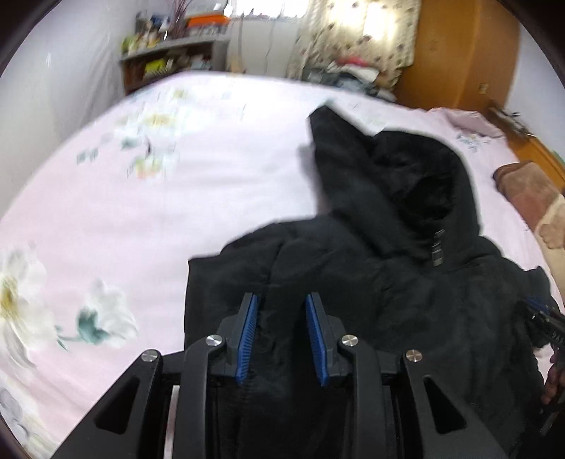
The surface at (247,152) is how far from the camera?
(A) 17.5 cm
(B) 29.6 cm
B
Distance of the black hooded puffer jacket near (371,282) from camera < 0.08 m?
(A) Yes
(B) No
B
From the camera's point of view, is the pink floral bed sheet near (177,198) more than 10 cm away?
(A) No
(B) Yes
B
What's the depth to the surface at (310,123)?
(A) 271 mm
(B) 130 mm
A
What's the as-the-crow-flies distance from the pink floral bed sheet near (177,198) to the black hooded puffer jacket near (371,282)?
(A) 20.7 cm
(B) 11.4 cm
A
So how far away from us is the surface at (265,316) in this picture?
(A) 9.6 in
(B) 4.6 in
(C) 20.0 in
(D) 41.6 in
B
